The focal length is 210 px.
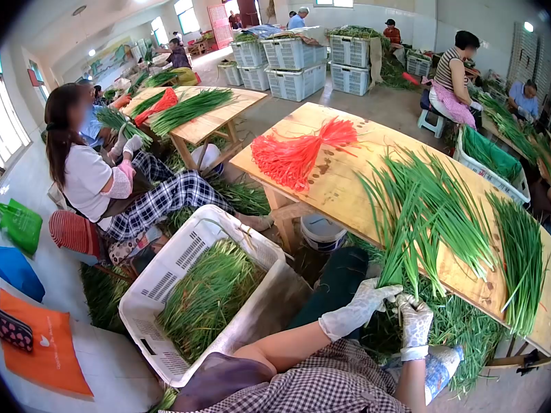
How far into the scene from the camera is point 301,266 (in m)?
1.11

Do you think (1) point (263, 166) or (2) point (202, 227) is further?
(2) point (202, 227)

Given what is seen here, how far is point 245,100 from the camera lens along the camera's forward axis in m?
0.98

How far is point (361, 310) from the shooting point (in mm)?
330

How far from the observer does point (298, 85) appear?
2.06 meters

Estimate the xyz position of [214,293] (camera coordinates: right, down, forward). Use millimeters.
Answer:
(-292, 411, 923)

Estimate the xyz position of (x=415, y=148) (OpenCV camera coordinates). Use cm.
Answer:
(47.8, -20.4, 59.2)

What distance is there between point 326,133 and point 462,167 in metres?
0.52

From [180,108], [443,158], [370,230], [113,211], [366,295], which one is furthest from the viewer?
[180,108]

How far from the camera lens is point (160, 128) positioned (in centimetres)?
90.5

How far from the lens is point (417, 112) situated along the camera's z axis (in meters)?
2.10

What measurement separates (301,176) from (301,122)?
1.042ft

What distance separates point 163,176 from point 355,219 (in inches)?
54.02

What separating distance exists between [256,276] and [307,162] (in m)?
0.68

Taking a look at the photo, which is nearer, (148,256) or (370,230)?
(370,230)

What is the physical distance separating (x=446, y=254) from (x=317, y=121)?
0.62 meters

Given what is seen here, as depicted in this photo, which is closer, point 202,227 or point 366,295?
point 366,295

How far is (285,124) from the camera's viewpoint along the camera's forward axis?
769 millimetres

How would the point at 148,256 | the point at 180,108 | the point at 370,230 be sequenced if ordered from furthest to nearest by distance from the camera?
the point at 148,256 → the point at 180,108 → the point at 370,230

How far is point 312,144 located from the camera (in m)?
0.60

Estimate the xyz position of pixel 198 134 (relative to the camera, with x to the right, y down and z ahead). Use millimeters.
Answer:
(-335, -312, 846)

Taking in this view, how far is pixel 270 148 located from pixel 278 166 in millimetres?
62

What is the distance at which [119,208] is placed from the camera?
766 millimetres
